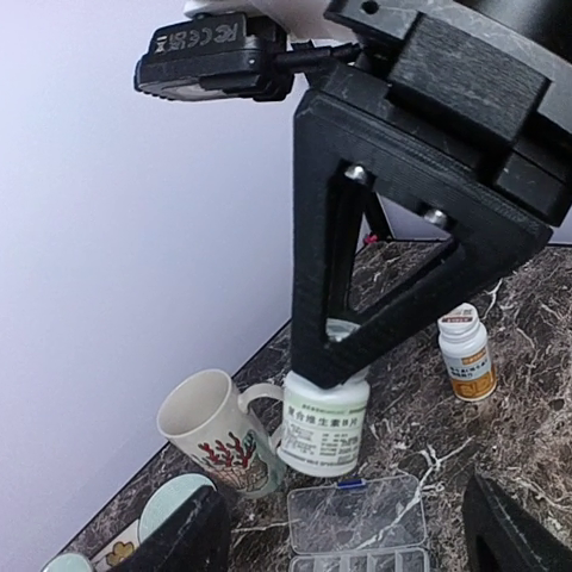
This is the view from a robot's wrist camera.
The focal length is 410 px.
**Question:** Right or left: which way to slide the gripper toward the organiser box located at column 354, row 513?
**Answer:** Right.

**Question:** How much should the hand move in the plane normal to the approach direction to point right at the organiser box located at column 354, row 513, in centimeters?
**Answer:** 1.3 centimeters to the right, 26.2 centimeters down.

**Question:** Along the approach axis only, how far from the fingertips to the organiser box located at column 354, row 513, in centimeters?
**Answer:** About 17.8 centimeters.

